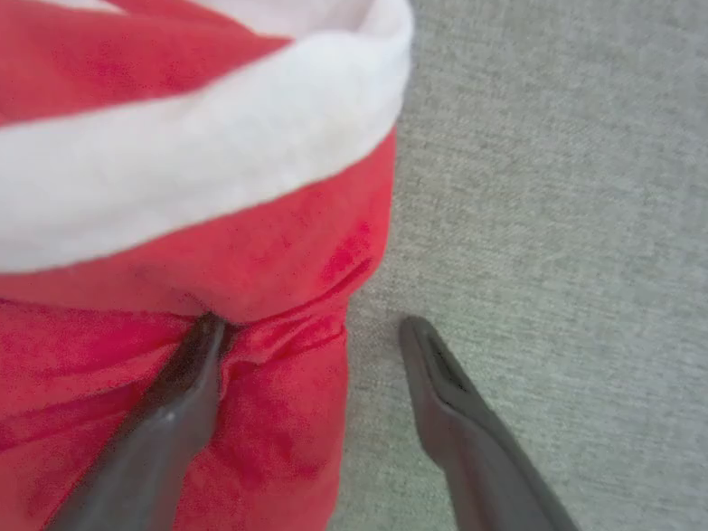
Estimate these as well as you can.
> Let me know the depth of the spot at pixel x=566, y=444. No need to be exact. Reply in plain English.
Maybe 11 cm.
> Measure the straight-line distance from the spot at pixel x=385, y=310 to the spot at pixel x=493, y=160. No need to be exact. Reply in plain English.
Best guess: 4 cm.
> Say the depth of the spot at pixel x=385, y=310. No need to be exact. Reply in plain English.
Estimated at 10 cm.
> Has the spot at pixel x=493, y=160 got more than 5.1 cm of space between it and the camera? Reply YES or NO.
YES
> dist the spot at pixel x=345, y=507 to the spot at pixel x=654, y=113? No need to be exact. Reply in plain English.
Roughly 11 cm in a straight line.
